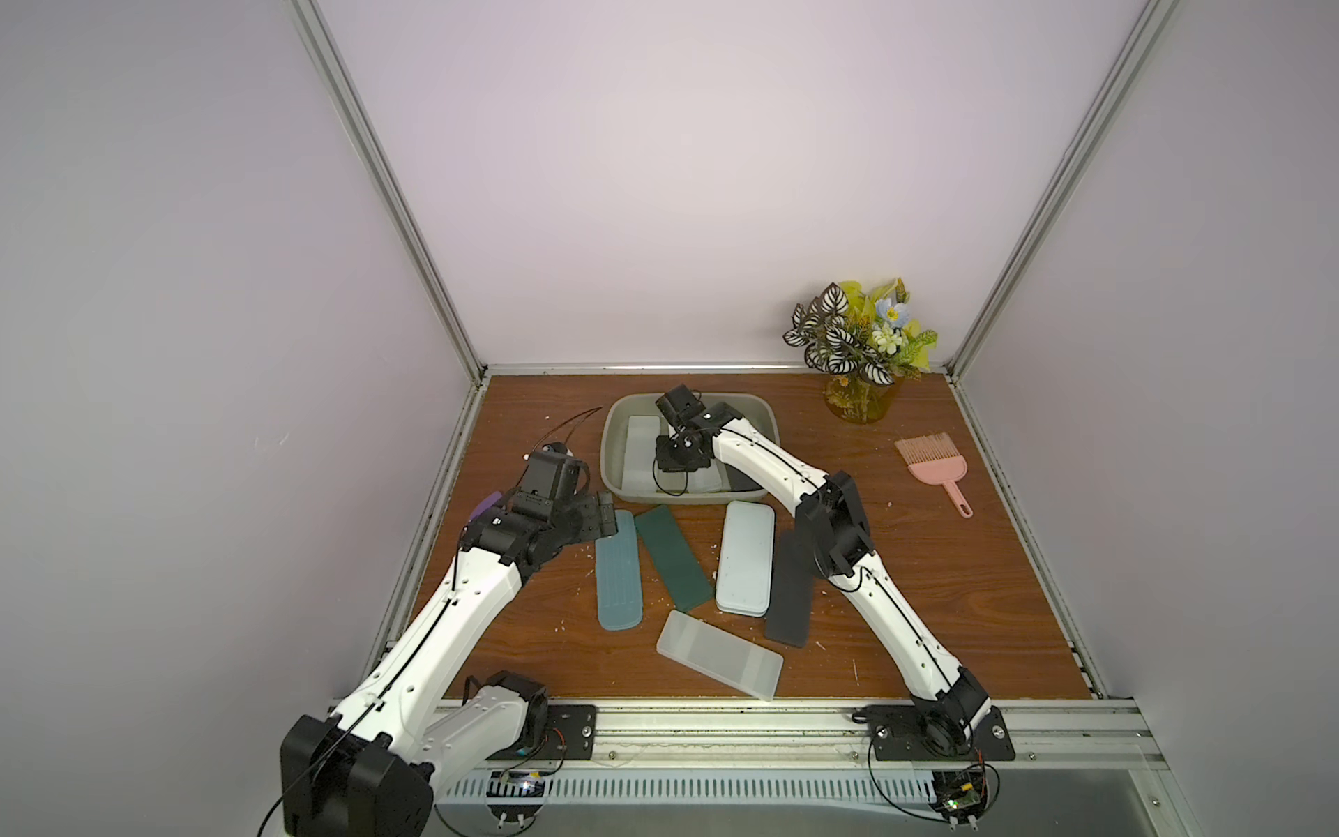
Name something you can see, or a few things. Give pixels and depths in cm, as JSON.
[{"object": "pink comb brush", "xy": [934, 460], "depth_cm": 105.9}, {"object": "translucent pencil case front", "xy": [729, 659], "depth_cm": 80.4}, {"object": "dark green pencil case", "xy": [685, 584], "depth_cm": 89.5}, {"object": "artificial plant in vase", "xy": [865, 344], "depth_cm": 93.1}]
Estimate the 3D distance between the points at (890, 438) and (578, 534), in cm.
71.9
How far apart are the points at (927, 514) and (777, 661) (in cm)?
42.6
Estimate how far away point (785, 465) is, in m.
0.70
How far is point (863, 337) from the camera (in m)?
0.95
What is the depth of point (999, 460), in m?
1.12
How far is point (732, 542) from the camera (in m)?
0.92
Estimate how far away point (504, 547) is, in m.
0.53
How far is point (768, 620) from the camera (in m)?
0.85
